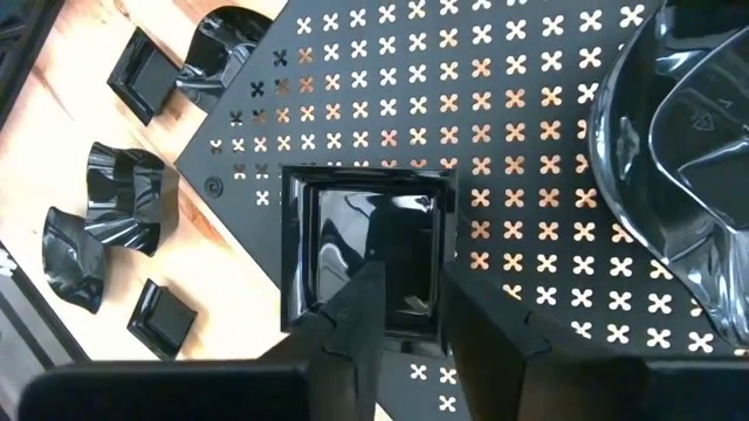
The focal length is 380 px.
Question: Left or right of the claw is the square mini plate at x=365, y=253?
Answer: Left.

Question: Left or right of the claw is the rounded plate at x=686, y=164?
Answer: Right.

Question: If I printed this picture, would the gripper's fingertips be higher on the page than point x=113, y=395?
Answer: Yes.

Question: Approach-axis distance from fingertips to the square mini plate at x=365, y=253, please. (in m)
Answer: 0.035 metres.

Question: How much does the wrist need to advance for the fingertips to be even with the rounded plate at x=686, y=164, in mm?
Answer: 12 millimetres.

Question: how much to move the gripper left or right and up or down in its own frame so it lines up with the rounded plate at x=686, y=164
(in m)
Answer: Right by 0.078 metres, up by 0.030 metres.

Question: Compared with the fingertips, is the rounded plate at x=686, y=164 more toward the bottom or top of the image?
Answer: Top.

